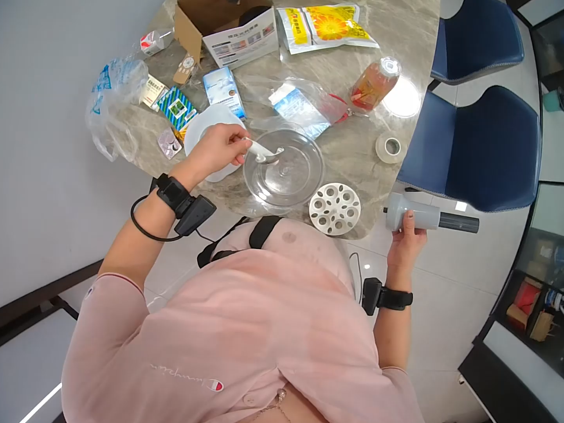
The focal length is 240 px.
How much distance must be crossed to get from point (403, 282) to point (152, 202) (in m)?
0.43

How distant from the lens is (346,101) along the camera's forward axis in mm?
530

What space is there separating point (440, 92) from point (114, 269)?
5.956ft

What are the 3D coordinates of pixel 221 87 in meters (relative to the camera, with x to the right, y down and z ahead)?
(-0.143, -0.292, 0.502)

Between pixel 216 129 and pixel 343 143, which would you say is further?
pixel 343 143

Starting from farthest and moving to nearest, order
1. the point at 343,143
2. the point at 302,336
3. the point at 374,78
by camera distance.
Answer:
the point at 343,143
the point at 374,78
the point at 302,336

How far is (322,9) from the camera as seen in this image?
45.6cm

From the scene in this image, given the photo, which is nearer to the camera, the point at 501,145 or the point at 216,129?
the point at 216,129

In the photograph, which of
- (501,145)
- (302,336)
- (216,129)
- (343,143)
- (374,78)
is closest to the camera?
(302,336)

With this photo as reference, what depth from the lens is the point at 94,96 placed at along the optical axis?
1.338 ft

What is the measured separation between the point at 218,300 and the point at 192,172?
187 mm

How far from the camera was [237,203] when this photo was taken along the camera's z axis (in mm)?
570

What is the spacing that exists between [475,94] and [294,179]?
1.49m

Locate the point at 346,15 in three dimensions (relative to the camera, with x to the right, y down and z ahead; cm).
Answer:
(16.4, -49.6, 44.2)

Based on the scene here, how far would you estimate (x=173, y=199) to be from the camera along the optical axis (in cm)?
32.7

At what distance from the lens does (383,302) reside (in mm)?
394

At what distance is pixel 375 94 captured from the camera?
428mm

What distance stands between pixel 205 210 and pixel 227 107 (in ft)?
0.93

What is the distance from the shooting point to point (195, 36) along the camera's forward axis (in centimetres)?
37.0

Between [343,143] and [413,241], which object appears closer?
[413,241]

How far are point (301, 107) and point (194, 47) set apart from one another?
274mm

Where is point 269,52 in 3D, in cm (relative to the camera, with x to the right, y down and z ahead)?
(-3.1, -39.9, 51.2)

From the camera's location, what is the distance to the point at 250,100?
0.53 metres
